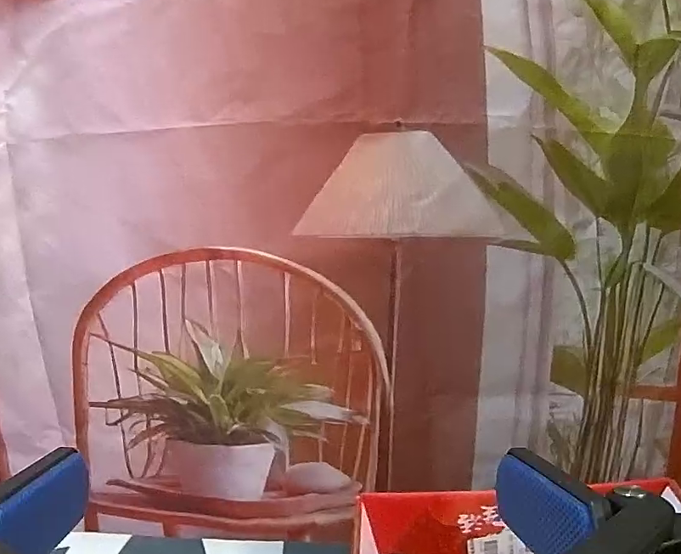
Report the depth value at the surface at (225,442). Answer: 76.7 centimetres
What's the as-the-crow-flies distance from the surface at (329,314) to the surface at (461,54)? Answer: 33.0 centimetres
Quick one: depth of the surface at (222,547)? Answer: 65.5 centimetres
